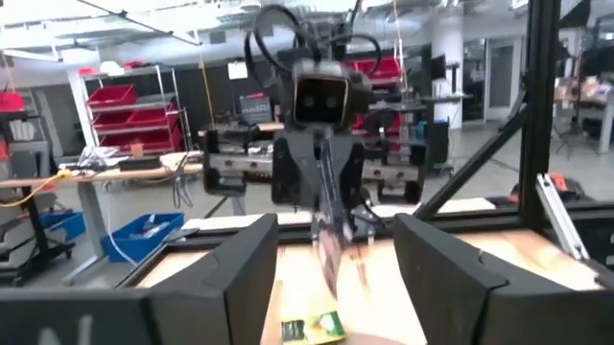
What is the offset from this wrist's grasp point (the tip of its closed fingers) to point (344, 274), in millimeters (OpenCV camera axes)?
(47, 143, 395)

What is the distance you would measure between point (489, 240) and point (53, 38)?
5.863 meters

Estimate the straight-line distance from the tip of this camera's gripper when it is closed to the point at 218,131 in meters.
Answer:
0.168

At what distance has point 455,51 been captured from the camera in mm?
4427

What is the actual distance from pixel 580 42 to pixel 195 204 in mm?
4997

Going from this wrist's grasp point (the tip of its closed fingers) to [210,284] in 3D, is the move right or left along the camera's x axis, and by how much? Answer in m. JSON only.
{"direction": "left", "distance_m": 0.030}

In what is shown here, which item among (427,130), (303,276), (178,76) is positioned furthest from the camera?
(178,76)

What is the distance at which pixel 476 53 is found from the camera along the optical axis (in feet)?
14.667

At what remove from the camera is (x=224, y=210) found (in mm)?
3222

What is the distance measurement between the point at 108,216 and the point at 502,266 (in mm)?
3726

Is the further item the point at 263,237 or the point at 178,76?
the point at 178,76

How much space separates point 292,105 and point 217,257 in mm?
204

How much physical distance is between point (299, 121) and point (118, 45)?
543.3 cm

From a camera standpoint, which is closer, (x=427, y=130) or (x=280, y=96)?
(x=280, y=96)

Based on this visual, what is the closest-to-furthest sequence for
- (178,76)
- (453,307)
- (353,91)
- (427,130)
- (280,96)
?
(453,307) → (353,91) → (280,96) → (427,130) → (178,76)

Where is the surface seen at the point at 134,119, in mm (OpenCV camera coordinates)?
(-2273, -727, 4011)

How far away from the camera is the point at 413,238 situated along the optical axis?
0.089 m

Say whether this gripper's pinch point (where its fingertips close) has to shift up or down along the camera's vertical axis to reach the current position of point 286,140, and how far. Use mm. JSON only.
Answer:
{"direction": "up", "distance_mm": 45}

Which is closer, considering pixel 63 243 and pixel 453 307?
pixel 453 307

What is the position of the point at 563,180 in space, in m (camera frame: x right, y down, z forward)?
(1.229, 0.027, 1.486)

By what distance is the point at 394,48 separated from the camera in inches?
165.13

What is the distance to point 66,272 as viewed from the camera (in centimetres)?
231.2

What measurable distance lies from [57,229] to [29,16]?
3290 mm

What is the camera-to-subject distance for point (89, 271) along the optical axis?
2301mm

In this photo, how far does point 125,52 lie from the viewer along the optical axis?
14.952 feet

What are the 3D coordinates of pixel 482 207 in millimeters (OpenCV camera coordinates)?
(372, 70, 667)

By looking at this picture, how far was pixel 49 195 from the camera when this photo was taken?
2.536 meters
